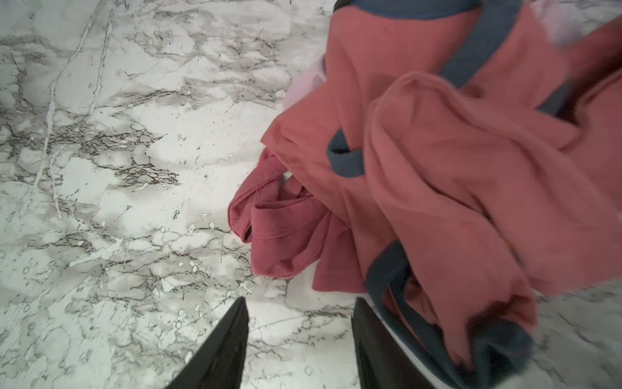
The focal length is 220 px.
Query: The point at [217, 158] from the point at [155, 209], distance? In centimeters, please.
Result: About 7.2 centimeters.
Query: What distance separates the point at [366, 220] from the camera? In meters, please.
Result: Its depth is about 0.170 meters.
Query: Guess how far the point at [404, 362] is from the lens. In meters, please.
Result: About 0.061 meters.
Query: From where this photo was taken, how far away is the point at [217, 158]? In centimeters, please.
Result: Somewhere near 21.9 centimeters.
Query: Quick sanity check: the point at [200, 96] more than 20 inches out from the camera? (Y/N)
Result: N
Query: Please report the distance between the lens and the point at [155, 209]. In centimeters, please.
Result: It's roughly 20.5 centimeters from the lens.
